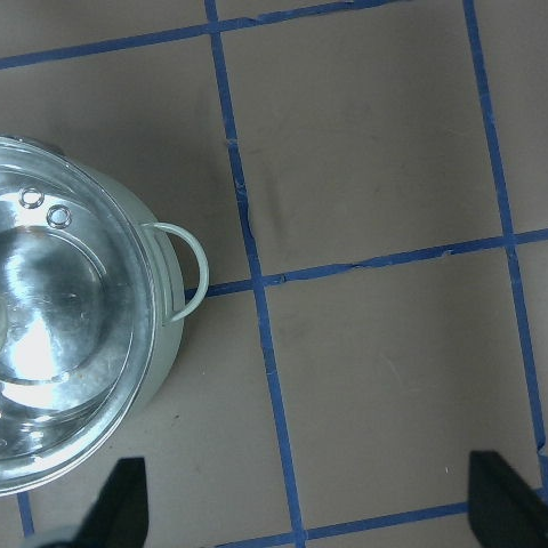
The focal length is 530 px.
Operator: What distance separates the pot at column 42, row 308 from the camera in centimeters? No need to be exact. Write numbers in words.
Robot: Forty-three centimetres
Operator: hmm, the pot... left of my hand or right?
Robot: Left
